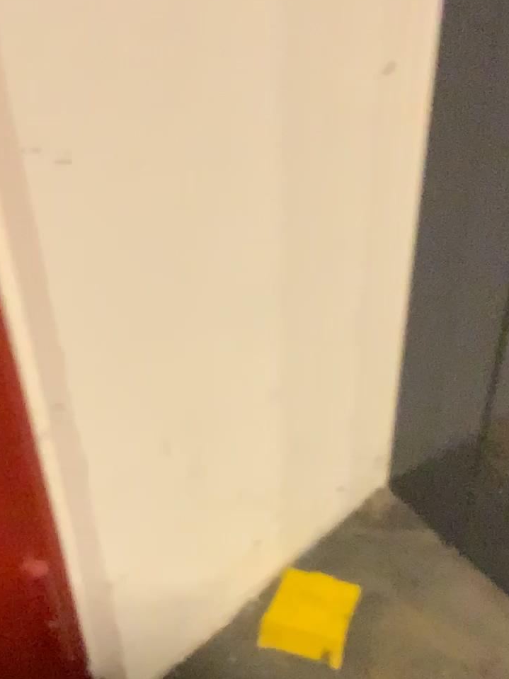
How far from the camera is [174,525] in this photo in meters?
1.23

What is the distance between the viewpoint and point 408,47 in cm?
108

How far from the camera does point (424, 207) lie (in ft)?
4.07

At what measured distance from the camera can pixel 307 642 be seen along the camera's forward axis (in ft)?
4.56

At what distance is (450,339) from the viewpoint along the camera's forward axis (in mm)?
1312

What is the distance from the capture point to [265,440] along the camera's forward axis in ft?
4.19

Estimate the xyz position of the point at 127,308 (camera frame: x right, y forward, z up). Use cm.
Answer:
(-11, 98, 3)

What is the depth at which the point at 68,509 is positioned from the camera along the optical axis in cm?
112

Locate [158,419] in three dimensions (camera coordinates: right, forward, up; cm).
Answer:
(-9, 110, -8)

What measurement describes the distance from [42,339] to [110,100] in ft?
0.71

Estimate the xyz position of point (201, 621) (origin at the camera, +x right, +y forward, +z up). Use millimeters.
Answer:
(-66, 1395, -347)

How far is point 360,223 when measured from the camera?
46.8 inches

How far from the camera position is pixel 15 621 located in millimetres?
1185
